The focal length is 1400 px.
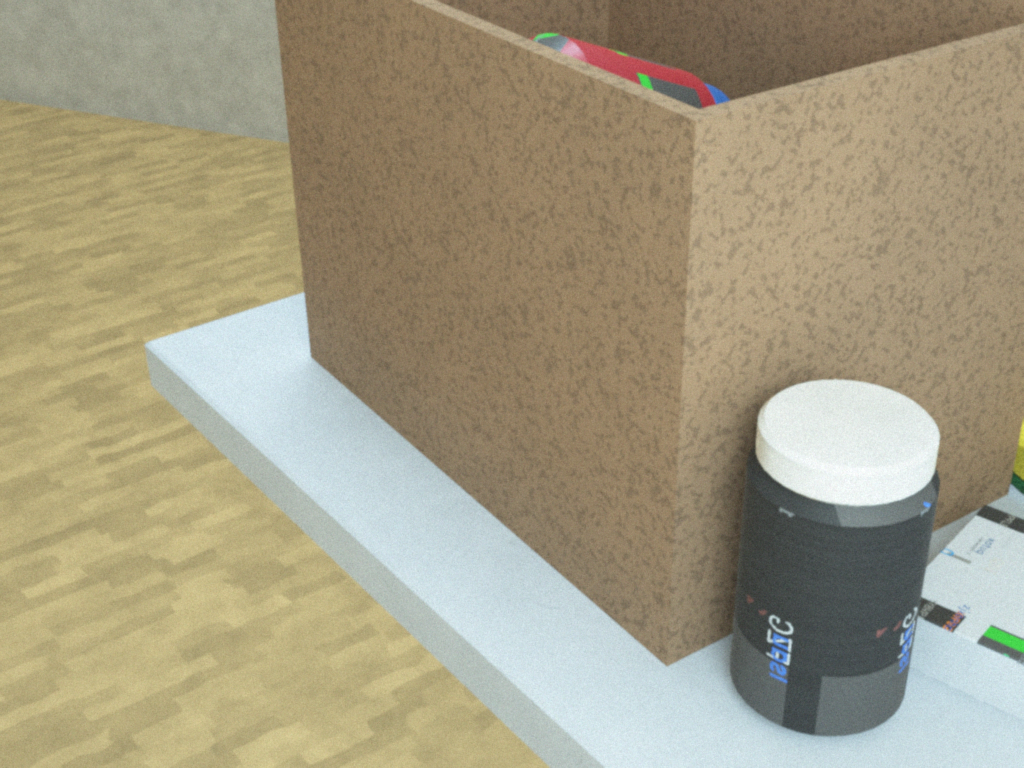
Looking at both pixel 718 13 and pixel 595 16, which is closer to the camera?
pixel 718 13

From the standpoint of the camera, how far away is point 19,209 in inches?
128.57

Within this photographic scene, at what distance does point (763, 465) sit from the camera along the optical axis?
47.0 centimetres

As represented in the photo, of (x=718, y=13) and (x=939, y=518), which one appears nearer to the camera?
(x=939, y=518)

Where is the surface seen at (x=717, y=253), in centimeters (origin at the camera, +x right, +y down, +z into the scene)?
(6.7, -4.3, 45.9)

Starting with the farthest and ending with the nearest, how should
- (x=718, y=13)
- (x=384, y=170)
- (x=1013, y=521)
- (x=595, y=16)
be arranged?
(x=595, y=16) → (x=718, y=13) → (x=384, y=170) → (x=1013, y=521)

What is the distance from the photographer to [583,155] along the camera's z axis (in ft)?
1.589

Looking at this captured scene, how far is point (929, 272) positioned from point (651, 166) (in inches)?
5.47

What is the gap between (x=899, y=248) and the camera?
0.513 meters

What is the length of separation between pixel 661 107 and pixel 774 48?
0.813ft

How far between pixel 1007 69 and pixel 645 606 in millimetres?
239

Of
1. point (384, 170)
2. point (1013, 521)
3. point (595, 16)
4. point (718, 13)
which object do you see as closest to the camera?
point (1013, 521)

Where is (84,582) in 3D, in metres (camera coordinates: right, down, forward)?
(-0.629, 0.292, 2.061)

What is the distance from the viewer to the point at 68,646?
1939mm

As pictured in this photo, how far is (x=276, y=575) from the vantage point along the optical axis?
2.068 metres

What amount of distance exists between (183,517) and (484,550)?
1676 mm

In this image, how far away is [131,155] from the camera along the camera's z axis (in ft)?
11.662

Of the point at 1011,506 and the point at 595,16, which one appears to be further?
the point at 595,16

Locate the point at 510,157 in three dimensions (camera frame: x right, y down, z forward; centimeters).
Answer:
(-0.1, -8.5, 52.5)

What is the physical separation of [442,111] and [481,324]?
0.291ft

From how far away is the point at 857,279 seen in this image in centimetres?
50.7

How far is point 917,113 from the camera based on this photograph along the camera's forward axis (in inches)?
19.18

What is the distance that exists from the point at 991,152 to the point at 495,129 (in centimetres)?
18.5
